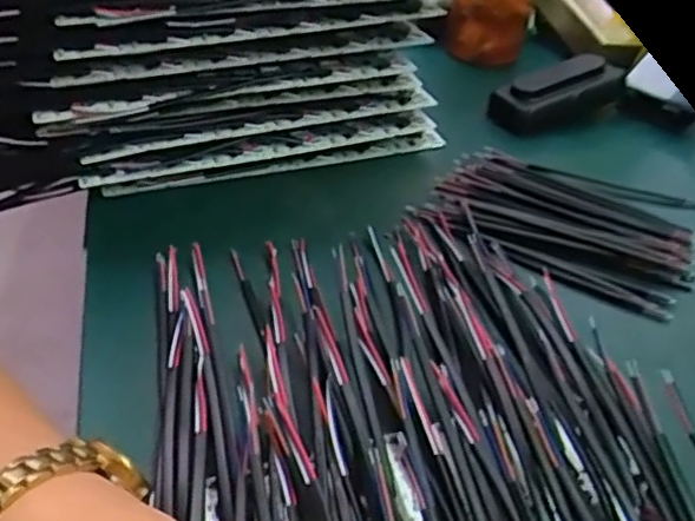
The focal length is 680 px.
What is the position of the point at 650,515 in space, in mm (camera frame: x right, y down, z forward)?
(115, 97, 258)

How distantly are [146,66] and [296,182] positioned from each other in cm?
12.0

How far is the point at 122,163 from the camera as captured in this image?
423mm

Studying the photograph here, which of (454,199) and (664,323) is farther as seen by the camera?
(454,199)

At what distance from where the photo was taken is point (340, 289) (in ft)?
1.115

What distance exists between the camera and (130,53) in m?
0.403

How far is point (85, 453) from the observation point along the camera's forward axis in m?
0.217

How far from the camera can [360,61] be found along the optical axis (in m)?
0.450

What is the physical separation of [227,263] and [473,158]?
0.630ft

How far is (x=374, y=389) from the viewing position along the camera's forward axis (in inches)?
11.50

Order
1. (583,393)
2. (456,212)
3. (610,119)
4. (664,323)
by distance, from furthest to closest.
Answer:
(610,119), (456,212), (664,323), (583,393)

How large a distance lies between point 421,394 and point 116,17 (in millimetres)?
270

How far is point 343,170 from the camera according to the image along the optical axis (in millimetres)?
479

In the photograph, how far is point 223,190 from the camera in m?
0.453

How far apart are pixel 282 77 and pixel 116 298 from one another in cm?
18.0

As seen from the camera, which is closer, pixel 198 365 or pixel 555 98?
pixel 198 365

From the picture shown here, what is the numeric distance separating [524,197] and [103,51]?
0.267 m

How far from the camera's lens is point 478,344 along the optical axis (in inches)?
12.03

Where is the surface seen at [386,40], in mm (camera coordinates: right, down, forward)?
(26, -145, 449)

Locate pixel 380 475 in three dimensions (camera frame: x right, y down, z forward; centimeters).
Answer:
(1.3, 8.6, 27.2)

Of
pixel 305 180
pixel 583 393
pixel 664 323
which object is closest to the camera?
pixel 583 393

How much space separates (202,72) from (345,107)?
98 mm

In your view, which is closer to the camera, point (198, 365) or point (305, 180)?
point (198, 365)
